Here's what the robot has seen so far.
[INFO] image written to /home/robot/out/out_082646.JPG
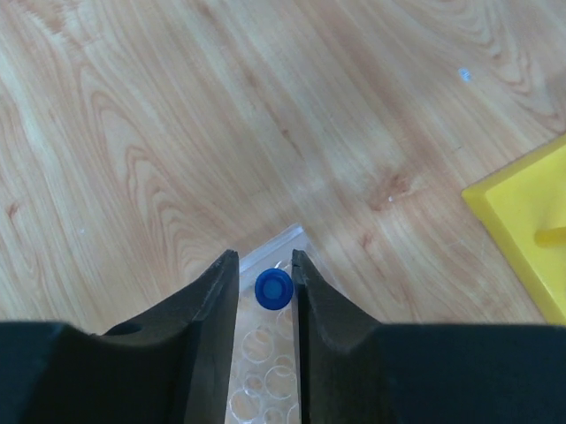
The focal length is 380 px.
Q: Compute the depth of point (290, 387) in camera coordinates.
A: About 0.200 metres.
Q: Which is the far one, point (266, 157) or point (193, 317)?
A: Point (266, 157).
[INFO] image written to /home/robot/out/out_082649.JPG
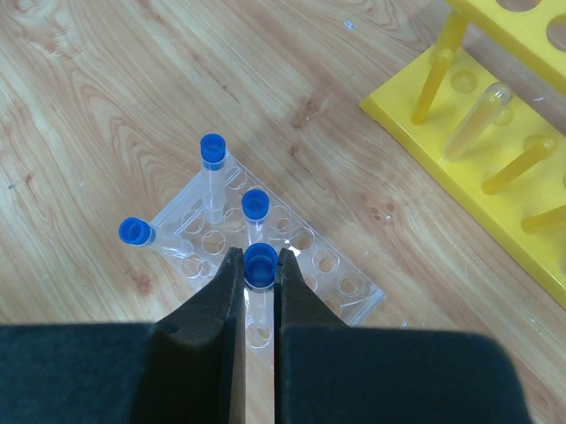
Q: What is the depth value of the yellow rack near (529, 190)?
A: About 0.234 metres.
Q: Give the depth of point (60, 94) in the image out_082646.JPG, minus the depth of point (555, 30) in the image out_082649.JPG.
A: 0.050 metres.
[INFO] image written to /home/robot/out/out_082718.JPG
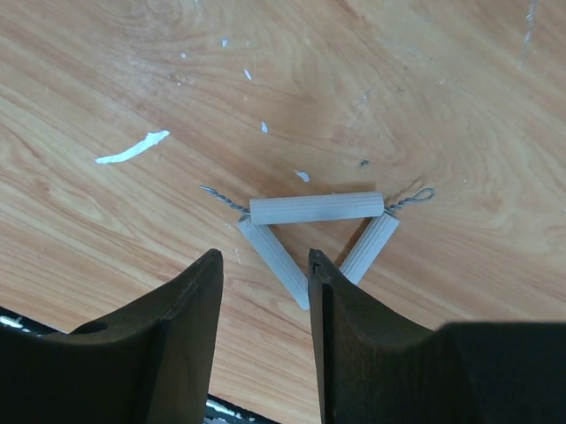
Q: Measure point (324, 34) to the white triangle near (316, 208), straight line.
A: About 0.066 metres.
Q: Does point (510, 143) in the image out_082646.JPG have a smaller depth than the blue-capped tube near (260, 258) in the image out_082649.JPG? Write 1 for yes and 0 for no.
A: 0
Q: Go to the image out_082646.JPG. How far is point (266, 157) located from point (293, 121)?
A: About 0.026 metres.
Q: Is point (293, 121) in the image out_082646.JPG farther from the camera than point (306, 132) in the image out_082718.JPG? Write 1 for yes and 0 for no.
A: 1
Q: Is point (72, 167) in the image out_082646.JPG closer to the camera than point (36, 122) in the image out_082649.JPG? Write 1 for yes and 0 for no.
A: 1
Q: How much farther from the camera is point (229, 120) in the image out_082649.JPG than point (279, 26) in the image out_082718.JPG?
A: 0.147 metres.
